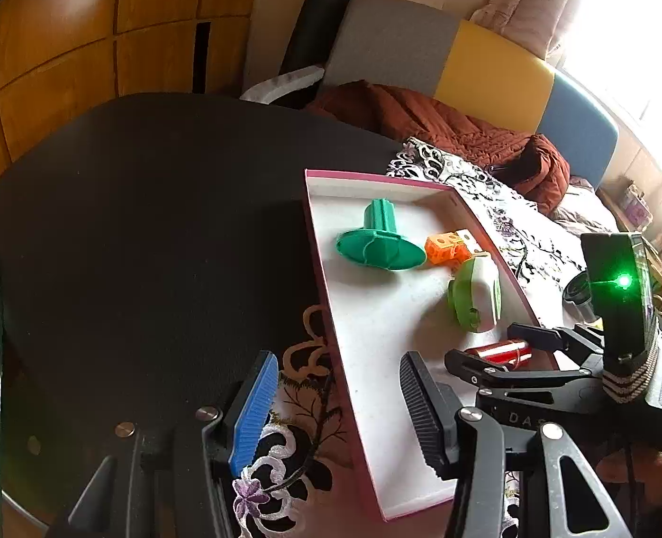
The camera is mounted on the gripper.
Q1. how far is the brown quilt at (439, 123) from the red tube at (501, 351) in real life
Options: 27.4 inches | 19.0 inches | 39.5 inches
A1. 27.4 inches

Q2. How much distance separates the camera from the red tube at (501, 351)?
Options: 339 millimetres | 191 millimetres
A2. 191 millimetres

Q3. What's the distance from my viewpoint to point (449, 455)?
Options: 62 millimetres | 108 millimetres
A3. 62 millimetres

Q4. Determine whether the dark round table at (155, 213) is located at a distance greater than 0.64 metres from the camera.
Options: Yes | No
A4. No

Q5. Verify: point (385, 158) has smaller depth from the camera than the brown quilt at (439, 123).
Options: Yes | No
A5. Yes

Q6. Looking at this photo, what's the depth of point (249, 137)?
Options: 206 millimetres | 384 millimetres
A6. 384 millimetres

